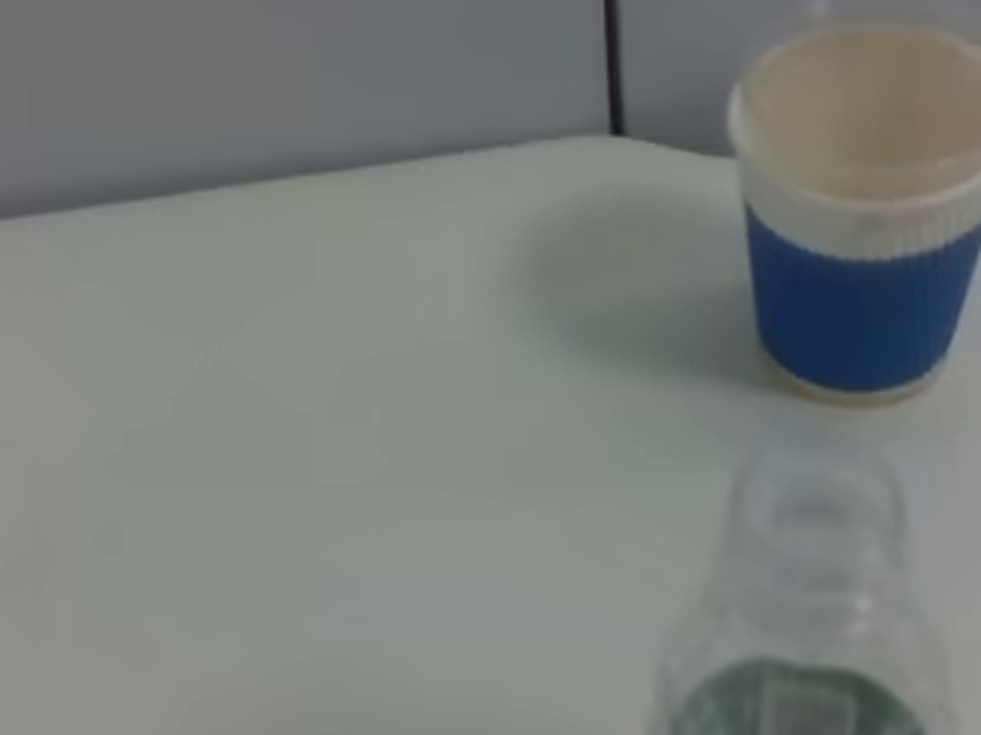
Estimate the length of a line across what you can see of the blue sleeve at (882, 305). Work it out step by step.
Physical span ≈ 5.6 cm
Opposite edges: (757, 301), (961, 309)
Span in the image = √((961 - 757)² + (309 - 301)²) = 204 px
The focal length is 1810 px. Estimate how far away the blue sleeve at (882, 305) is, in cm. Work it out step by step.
Distance = focal length · physical span / span in the image = 1810 · 5.6 / 204 = 49.7 cm
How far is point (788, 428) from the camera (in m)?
0.527
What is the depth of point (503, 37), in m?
0.604
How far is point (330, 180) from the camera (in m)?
0.620
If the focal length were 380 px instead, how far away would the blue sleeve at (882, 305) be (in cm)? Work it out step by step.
Distance = focal length · physical span / span in the image = 380 · 5.6 / 204 = 10.4 cm
